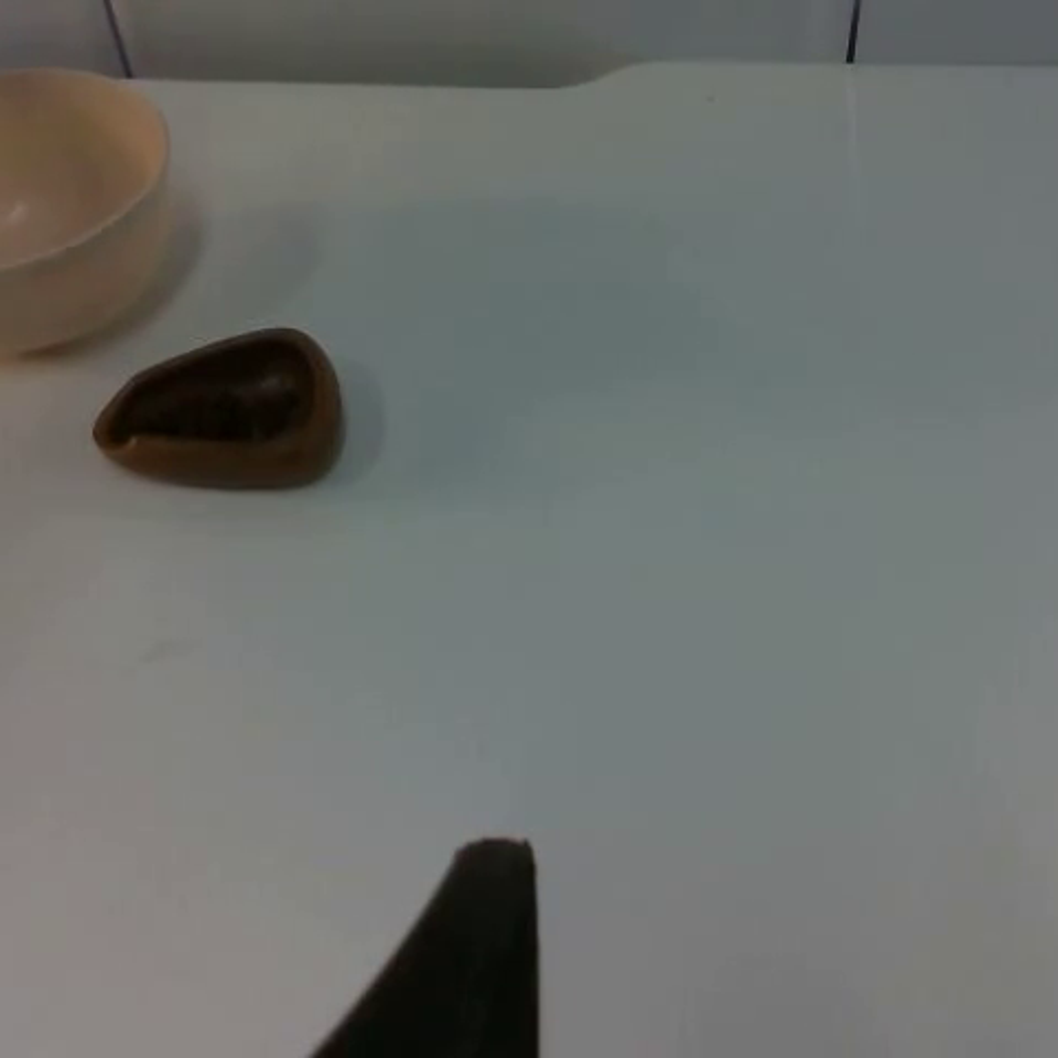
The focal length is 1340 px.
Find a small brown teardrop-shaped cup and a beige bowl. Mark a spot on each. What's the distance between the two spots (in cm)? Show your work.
Small brown teardrop-shaped cup: at (239, 413), depth ≈ 53.4 cm
Beige bowl: at (29, 210), depth ≈ 62.8 cm
Offset across the image ≈ 15.9 cm
Depth offset = 62.8 − 53.4 = 9.4 cm
Straight-line distance = √(offset across the image² + depth offset²) = √(15.9² + 9.4²) = 18.5 cm
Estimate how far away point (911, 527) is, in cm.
51.2
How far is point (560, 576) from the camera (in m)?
0.501
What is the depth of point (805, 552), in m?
0.506
